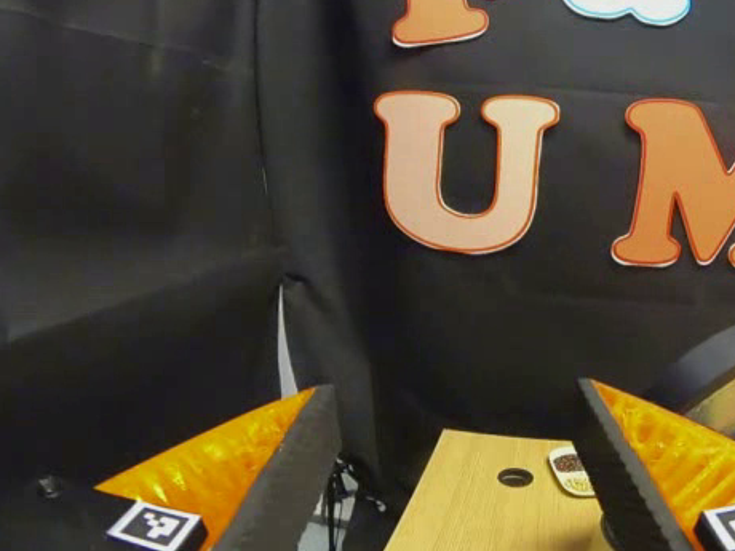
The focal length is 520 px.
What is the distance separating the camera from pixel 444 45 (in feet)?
2.615

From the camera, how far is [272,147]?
38.38 inches

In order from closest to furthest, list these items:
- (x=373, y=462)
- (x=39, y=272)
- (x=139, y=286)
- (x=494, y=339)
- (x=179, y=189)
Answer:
(x=39, y=272), (x=139, y=286), (x=179, y=189), (x=494, y=339), (x=373, y=462)

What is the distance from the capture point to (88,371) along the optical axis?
0.586 m

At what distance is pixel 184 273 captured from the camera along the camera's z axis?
784 mm

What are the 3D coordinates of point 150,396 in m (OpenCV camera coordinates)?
(-0.324, 0.217, 0.701)

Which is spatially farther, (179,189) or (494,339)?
(494,339)

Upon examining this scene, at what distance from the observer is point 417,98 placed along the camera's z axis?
2.780 ft

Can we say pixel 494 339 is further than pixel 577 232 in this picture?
Yes

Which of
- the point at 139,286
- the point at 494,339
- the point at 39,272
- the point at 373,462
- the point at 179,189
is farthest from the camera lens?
the point at 373,462

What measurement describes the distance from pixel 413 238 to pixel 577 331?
358 mm

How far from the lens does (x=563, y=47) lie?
71.8cm

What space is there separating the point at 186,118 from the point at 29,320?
17.42 inches

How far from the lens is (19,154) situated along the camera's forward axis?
0.471 m

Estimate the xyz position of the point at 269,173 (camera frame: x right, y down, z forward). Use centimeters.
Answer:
(-20.1, -22.5, 99.4)

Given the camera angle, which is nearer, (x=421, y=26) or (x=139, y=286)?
(x=139, y=286)

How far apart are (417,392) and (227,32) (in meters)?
0.903

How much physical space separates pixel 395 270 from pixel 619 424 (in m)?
0.878

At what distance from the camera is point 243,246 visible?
94.3 centimetres

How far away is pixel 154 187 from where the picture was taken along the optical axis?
2.312 ft

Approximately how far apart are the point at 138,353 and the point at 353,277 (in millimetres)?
504

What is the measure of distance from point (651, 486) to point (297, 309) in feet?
3.315

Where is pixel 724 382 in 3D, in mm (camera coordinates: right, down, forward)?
(265, 110, 318)
